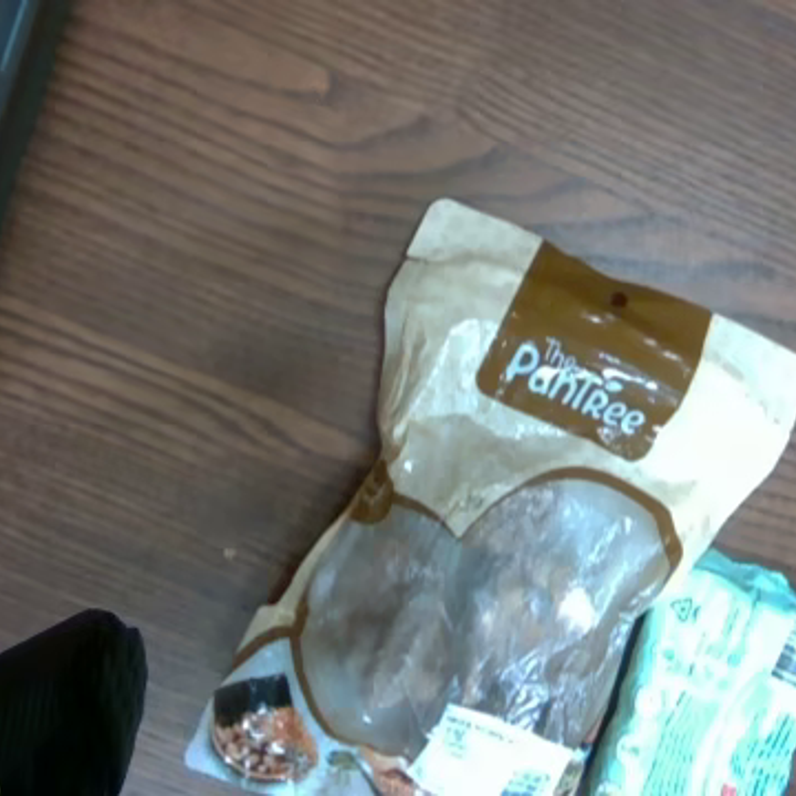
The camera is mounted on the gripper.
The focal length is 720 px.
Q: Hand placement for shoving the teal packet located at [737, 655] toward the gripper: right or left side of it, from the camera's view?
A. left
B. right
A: B
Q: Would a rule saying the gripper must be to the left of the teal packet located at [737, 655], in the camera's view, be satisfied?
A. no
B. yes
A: B
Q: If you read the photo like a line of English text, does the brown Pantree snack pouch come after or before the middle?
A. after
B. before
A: A
